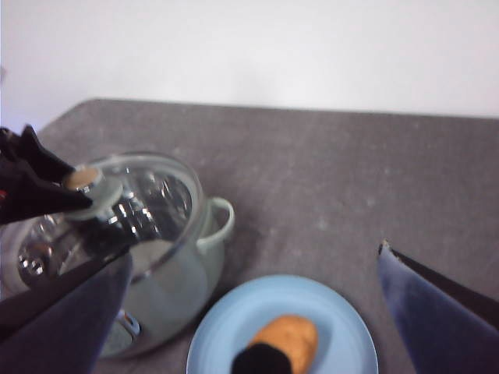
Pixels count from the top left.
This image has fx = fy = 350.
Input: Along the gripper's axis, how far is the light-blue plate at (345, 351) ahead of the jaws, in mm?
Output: 182 mm
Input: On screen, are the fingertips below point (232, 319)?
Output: no
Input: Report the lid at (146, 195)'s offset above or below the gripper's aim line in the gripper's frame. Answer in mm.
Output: down: 121 mm
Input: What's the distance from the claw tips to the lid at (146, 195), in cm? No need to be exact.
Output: 40 cm
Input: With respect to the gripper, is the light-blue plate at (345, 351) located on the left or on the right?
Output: right
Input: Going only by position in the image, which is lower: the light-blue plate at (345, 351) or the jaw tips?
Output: the light-blue plate at (345, 351)
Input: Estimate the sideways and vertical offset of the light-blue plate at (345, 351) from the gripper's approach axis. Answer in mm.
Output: right: 100 mm and down: 239 mm
